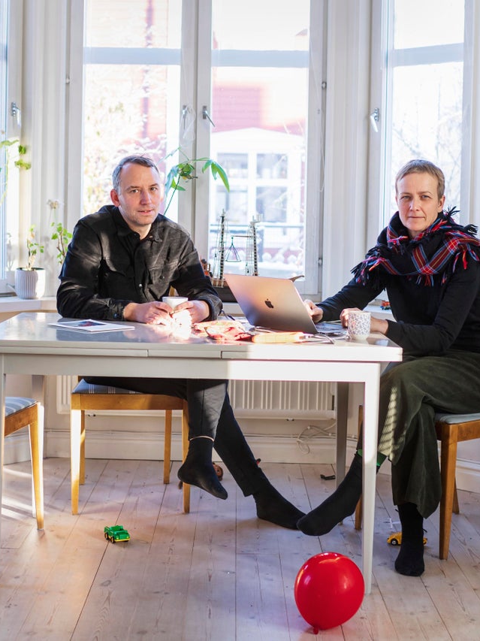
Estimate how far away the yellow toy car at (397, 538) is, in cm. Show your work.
Edges: (386, 539), (427, 539)
Real size ≈ 12.9 cm
Size in the image = 427 − 386 = 41 px
Focal length ≈ 930 px
Depth = focal length × real size / size in the image = 930 × 12.9 / 41 = 292.6 cm
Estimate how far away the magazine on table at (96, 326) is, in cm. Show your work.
Edges: (49, 325), (133, 327)
Real size ≈ 24.5 cm
Size in the image = √((133 − 49)² + (327 − 325)²) = 84 px
Depth = focal length × real size / size in the image = 930 × 24.5 / 84 = 271.2 cm
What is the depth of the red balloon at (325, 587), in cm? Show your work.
Edges: (329, 552), (329, 629)
Real size ≈ 18.6 cm
Size in the image = 629 − 552 = 77 px
Depth = focal length × real size / size in the image = 930 × 18.6 / 77 = 224.6 cm
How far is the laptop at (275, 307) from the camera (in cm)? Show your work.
Edges: (224, 276), (339, 329)
Real size ≈ 36.7 cm
Size in the image = √((339 − 224)² + (329 − 276)²) = 127 px
Depth = focal length × real size / size in the image = 930 × 36.7 / 127 = 268.7 cm
